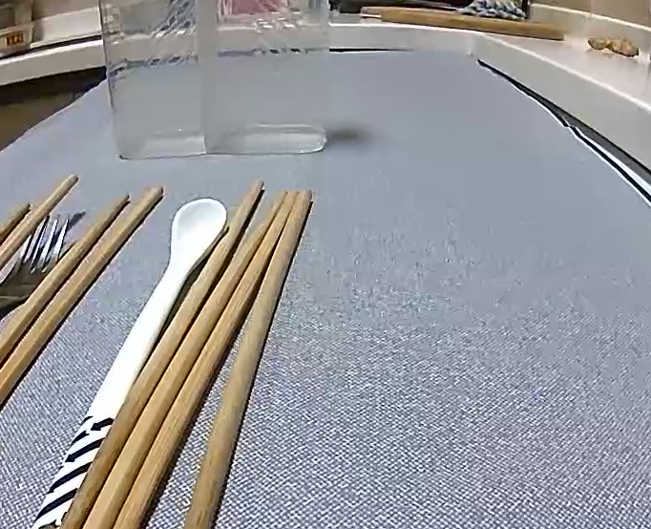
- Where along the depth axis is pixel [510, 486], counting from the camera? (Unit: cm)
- Approximately 12.9 cm
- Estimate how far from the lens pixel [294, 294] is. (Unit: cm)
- Approximately 21.0 cm
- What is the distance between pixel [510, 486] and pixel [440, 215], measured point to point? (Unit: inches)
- Approximately 6.6 in
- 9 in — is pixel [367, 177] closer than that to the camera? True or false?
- False
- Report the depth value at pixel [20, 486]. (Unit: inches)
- Approximately 5.1 in
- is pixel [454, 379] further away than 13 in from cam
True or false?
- False
